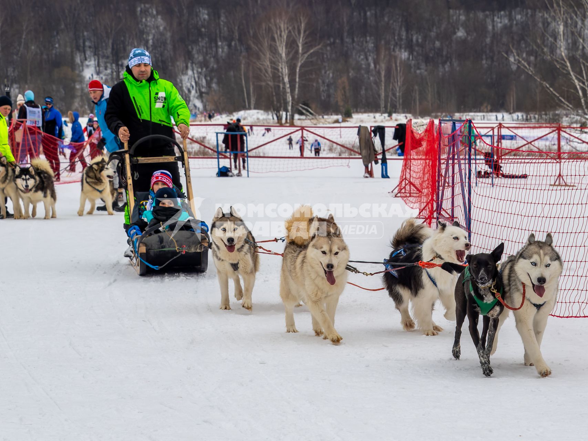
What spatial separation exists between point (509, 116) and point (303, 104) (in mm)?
12149

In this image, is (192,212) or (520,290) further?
(192,212)

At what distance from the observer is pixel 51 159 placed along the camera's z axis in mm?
26377

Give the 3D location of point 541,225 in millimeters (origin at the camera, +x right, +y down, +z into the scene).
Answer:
(2901, 55, 14916)

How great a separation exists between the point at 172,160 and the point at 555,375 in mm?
5844

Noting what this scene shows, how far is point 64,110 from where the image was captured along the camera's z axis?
249 ft

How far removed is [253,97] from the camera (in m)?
77.9

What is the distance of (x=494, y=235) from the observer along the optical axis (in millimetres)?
14076

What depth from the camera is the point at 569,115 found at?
55.0 m

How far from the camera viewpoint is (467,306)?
260 inches

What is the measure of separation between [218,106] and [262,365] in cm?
7255

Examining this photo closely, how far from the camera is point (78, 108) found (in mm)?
77300

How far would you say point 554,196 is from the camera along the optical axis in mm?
19711

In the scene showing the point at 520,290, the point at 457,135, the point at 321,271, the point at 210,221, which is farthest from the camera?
the point at 210,221

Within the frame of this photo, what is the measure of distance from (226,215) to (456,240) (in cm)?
250

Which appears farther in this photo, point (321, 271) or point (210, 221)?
point (210, 221)

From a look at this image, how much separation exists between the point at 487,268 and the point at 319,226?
1977 millimetres

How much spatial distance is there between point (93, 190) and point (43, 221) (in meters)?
1.01

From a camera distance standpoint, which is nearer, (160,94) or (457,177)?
(160,94)

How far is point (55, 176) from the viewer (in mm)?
26003

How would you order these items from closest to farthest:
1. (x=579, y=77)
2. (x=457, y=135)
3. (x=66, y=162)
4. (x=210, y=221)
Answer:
(x=457, y=135) < (x=210, y=221) < (x=66, y=162) < (x=579, y=77)

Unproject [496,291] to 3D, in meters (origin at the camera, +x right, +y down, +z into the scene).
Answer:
(1.00, 0.35, 6.29)

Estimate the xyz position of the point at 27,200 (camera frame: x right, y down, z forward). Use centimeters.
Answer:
(-377, -29, 1795)
